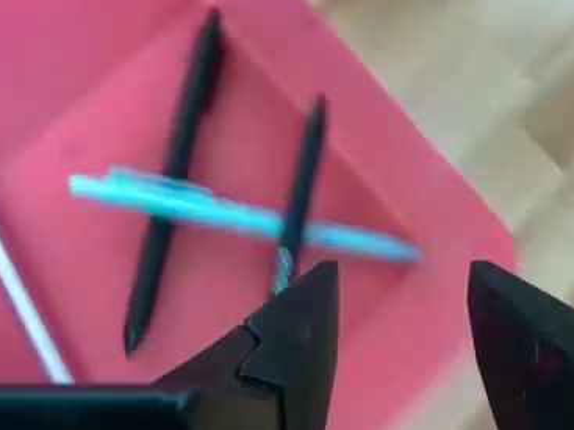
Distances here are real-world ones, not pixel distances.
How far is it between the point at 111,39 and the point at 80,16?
0.01m

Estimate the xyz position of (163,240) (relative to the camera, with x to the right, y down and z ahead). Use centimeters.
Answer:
(-4.9, 1.0, 21.6)

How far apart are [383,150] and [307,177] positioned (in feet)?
0.13

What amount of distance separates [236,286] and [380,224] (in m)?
0.07

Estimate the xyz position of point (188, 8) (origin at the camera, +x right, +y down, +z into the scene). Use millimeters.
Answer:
(-42, -89, 225)

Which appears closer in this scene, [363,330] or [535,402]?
[535,402]

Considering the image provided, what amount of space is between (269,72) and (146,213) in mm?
80

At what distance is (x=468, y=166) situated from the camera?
0.24m

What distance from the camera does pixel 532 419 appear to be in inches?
2.90

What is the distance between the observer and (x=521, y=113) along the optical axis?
0.24 metres

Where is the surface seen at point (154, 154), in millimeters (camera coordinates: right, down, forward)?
(-54, -26, 221)

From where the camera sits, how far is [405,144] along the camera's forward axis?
233mm

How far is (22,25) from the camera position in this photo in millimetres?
218

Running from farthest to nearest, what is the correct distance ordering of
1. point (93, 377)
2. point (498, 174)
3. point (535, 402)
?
point (498, 174), point (93, 377), point (535, 402)

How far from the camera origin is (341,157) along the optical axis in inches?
9.05

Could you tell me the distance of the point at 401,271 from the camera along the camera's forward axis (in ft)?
0.76

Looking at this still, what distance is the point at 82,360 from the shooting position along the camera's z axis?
21.7 centimetres

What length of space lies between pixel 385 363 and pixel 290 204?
8.6 cm

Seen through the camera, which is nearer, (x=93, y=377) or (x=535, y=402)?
(x=535, y=402)

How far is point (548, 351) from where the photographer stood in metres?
0.07

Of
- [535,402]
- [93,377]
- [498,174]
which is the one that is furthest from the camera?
[498,174]

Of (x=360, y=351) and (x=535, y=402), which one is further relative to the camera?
(x=360, y=351)

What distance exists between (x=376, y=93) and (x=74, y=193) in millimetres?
135
